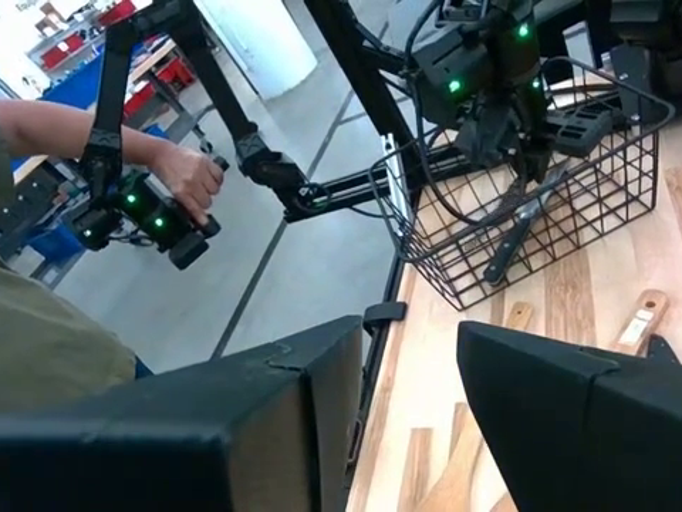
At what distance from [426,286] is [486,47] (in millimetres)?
285

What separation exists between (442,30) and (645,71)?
373 millimetres

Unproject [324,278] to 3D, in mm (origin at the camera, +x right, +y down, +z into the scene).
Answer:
(-75, 107, 2254)

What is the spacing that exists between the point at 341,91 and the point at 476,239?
349.0 cm

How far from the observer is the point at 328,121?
11.533 ft

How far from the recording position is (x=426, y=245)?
2.093 ft

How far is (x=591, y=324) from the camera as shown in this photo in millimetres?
425

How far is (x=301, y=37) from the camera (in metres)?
4.440

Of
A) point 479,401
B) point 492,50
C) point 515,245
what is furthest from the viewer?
point 515,245

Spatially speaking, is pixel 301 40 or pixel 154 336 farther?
pixel 301 40

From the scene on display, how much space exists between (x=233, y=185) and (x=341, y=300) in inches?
80.52

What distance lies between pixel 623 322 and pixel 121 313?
3234 mm

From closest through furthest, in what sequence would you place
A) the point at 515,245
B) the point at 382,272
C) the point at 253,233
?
1. the point at 515,245
2. the point at 382,272
3. the point at 253,233

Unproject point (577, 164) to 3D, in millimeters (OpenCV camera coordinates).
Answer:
(308, -119, 577)

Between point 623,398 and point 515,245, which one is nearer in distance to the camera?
point 623,398

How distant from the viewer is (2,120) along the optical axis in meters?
0.620

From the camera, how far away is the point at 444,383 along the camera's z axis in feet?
1.546

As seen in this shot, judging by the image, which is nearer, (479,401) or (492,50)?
(479,401)

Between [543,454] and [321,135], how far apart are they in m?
3.446

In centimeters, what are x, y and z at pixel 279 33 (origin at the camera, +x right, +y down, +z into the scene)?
(-54.6, -199.3, 416.6)

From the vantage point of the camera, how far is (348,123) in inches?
134.05

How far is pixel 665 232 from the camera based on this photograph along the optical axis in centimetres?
44.9

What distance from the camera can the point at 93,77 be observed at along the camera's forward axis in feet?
10.715
